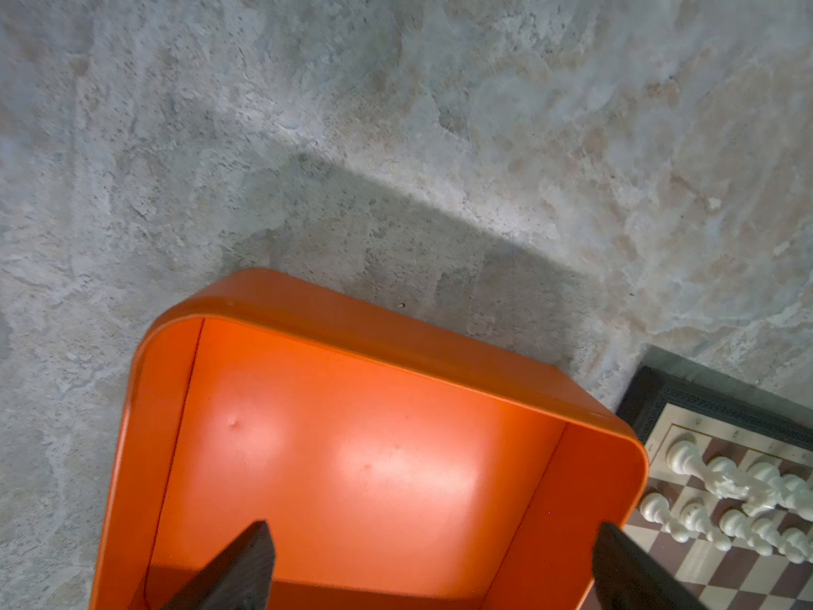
the white chessmen at x=735, y=525 lateral displacement relative to the gripper ... 187 mm to the right
the orange tray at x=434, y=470 side-to-side offset relative to the gripper ... 3 mm to the right
lateral correction for the white pawn at x=696, y=520 ... 156 mm to the right
forward reach from the gripper tips to the orange tray ... 81 mm
